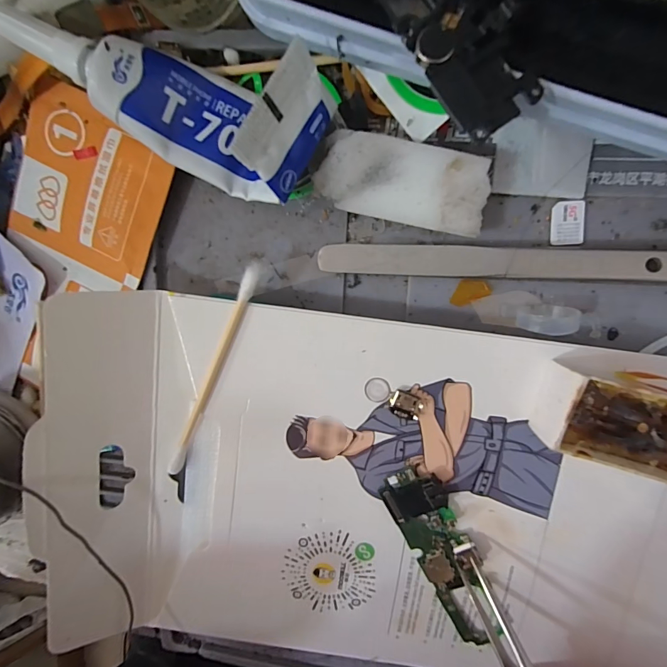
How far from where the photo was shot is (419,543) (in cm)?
11.9

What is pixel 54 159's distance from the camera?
11.5cm

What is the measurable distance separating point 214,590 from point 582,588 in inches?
4.77

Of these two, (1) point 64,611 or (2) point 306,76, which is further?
(1) point 64,611

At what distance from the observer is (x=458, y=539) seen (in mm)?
115

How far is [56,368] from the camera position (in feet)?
0.344

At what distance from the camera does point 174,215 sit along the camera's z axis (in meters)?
0.118

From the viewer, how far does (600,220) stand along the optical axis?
0.110m

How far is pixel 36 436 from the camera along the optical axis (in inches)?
4.12

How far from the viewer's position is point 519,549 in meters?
0.116

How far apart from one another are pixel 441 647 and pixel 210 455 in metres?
0.102

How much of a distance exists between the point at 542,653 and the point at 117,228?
0.637 ft

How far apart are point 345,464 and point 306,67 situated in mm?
108

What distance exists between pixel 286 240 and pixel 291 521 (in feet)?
0.297

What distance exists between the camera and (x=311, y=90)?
88 mm

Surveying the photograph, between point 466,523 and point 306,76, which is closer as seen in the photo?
point 306,76

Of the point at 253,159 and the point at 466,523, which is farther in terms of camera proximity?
the point at 466,523

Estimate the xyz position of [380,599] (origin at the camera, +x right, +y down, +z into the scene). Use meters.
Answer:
(0.016, 0.089, 0.124)

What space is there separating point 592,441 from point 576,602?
2.39 inches

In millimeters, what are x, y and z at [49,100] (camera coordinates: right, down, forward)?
(-86, -71, 113)

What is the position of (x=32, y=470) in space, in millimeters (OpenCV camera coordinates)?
(-85, 39, 105)
